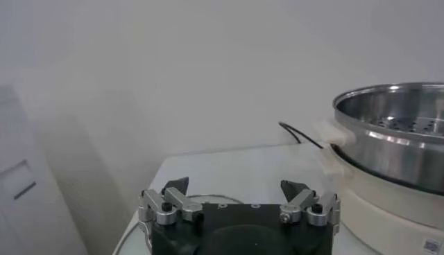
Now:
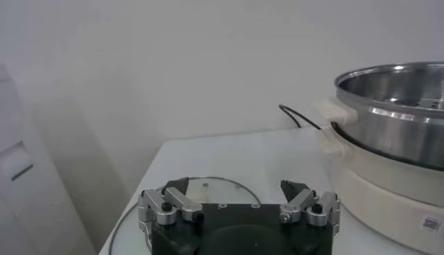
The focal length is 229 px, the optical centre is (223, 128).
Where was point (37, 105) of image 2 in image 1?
[40, 122]
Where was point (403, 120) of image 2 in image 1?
[399, 144]
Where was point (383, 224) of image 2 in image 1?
[384, 245]
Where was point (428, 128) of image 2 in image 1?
[424, 153]
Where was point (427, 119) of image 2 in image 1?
[423, 144]
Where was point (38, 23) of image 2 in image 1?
[44, 44]
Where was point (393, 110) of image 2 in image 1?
[389, 134]
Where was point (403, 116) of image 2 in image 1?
[399, 140]
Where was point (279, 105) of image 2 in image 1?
[279, 122]
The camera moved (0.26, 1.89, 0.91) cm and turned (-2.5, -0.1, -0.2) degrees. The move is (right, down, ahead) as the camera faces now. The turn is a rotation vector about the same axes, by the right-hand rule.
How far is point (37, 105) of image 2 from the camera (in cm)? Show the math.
In image 1: (40, 122)
Lens distortion: small
Without the rotation = (40, 122) rotated by (2.5, 0.1, 0.2) degrees = (40, 111)
Disparity in y = 111 - 105 = 6 px, too small to triangulate
Depth ≈ 72.4 cm
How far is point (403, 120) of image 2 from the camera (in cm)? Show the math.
In image 1: (399, 144)
Lens distortion: small
Without the rotation = (399, 144) rotated by (2.5, 0.1, 0.2) degrees = (399, 135)
Disparity in y = 135 - 120 = 15 px
Pixels from centre = 135 - 128 = 7 px
Depth = (focal length * move down - pixels from centre * move ahead) / disparity = (229 * 1.89 - 7 * 0.91) / 15 = (432.81 - 6.37) / 15 = 426.44 / 15 = 28.4 cm
